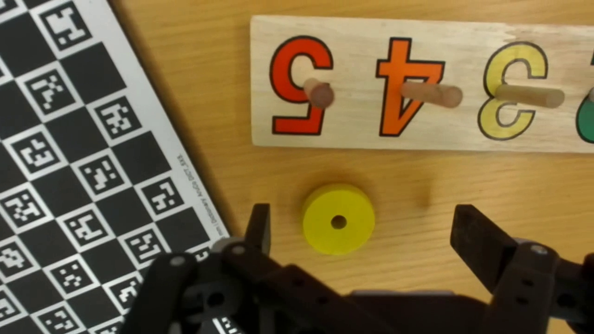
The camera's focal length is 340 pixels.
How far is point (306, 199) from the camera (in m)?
0.169
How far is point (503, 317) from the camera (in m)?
0.077
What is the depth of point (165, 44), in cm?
14.7
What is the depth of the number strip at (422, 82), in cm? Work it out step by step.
Actual span: about 5.4 cm
Endpoints: (420, 149), (424, 21)
Apparent span = sqrt((424 - 420)^2 + (149 - 21)^2) = 128 px
Depth = focal length * actual span / apparent span = 340 * 5.4 / 128 = 14.3 cm
